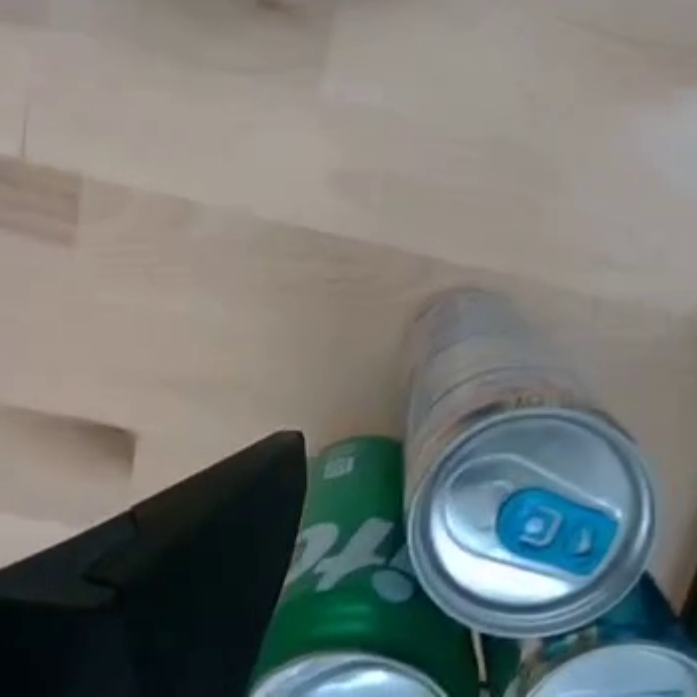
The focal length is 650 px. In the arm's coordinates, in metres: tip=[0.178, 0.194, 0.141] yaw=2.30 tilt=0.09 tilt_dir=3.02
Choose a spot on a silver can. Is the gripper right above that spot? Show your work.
Silver can: pixel (529, 479)
Where the gripper would land: (490, 392)
Gap right in the image ≈ 0.008 m
Gap up in the image ≈ -0.017 m
Image right, in the arm's axes = (cos(yaw), sin(yaw)) = (cos(2.30), sin(2.30)) = (-0.666, 0.746)
Image up, in the arm's axes = (-sin(yaw), cos(yaw)) = (-0.746, -0.666)
Move = gap right · image right + gap up · image up = 0.008 · (-0.666, 0.746) + (-0.017) · (-0.746, -0.666) = (0.007, 0.017) m
Target = tip + move = (0.178, 0.194) + (0.007, 0.017) = (0.185, 0.211) m
Length of the move = √(0.007² + 0.017²) = 0.018 m
Lined up (within 0.02 m)? 0.018 < 0.02, so yes
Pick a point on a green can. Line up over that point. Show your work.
Green can: pixel (363, 639)
Where the gripper would land: (490, 392)
Gap right in the image ≈ -0.029 m
Gap up in the image ≈ -0.063 m
Image right, in the arm's axes = (cos(yaw), sin(yaw)) = (cos(2.30), sin(2.30)) = (-0.666, 0.746)
Image up, in the arm's axes = (-sin(yaw), cos(yaw)) = (-0.746, -0.666)
Move = gap right · image right + gap up · image up = -0.029 · (-0.666, 0.746) + (-0.063) · (-0.746, -0.666) = (0.066, 0.020) m
Target = tip + move = (0.178, 0.194) + (0.066, 0.020) = (0.244, 0.214) m
Length of the move = √(0.066² + 0.020²) = 0.069 m
Lined up before the move (within 0.02 m)? 0.069 ≥ 0.02, so no
